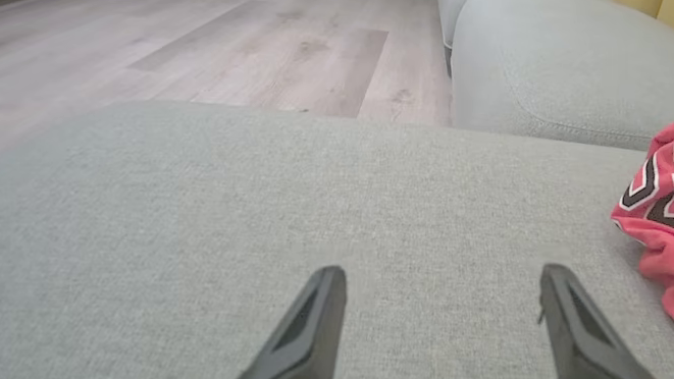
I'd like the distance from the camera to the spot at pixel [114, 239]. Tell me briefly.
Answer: Estimated at 29.5 cm.
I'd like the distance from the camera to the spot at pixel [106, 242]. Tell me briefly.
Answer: Estimated at 29.2 cm.
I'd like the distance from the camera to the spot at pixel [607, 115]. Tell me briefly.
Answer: Estimated at 60.4 cm.
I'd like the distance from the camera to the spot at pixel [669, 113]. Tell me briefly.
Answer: Estimated at 59.9 cm.
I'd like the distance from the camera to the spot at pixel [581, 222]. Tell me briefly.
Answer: Estimated at 30.1 cm.
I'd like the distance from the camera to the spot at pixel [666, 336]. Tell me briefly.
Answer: Estimated at 21.6 cm.
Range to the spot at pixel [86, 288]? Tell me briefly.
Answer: About 26.1 cm.
